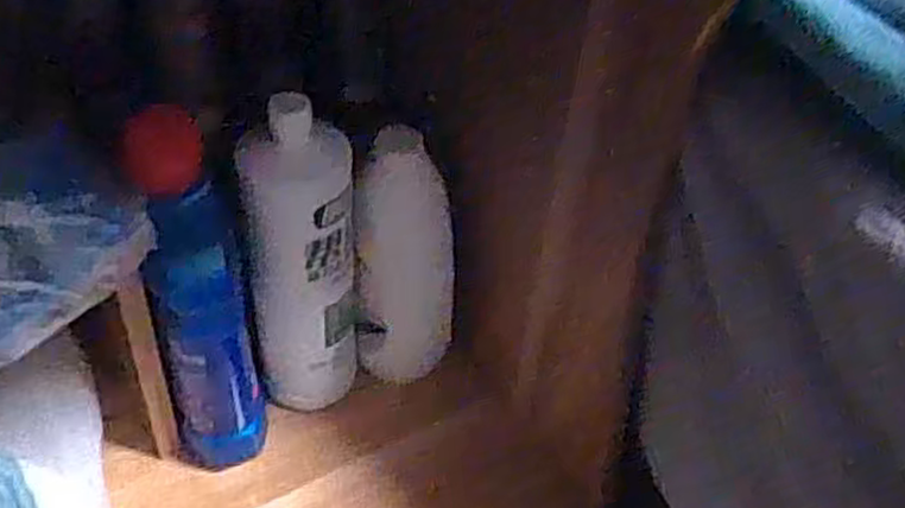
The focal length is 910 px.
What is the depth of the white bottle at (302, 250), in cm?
62.5
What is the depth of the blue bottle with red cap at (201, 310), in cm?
60.4
